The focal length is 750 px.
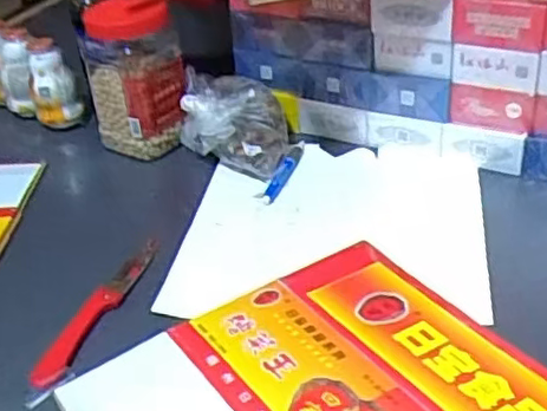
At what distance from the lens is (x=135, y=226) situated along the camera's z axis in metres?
0.85

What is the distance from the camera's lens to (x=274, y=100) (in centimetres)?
87.2

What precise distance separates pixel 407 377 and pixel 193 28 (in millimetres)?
658

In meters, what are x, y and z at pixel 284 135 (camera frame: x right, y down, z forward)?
(0.012, -0.079, 0.841)

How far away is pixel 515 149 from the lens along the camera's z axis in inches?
31.44

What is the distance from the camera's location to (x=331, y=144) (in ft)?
2.94

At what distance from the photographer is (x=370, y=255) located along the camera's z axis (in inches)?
27.50

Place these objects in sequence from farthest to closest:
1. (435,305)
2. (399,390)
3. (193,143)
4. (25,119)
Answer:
(25,119) > (193,143) > (435,305) > (399,390)

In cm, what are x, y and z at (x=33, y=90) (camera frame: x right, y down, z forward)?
(-30.3, -14.5, 95.3)

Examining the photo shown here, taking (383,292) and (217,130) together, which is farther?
(217,130)

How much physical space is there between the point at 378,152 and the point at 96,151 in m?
0.36

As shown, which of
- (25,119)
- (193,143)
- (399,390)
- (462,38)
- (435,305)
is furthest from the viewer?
(25,119)

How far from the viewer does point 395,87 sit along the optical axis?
2.737 ft

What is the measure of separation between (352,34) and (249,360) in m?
0.42

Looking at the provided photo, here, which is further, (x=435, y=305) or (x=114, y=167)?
(x=114, y=167)

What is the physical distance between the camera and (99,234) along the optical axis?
2.755ft

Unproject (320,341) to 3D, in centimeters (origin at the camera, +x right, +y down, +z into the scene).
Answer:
(3.8, 10.9, 59.7)

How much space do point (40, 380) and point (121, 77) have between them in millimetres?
390

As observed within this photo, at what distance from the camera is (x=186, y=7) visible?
1.03 metres

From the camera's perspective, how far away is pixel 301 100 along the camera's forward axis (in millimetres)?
898

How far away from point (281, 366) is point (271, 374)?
0.01 metres

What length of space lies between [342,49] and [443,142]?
6.20 inches

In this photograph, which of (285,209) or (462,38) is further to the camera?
(285,209)
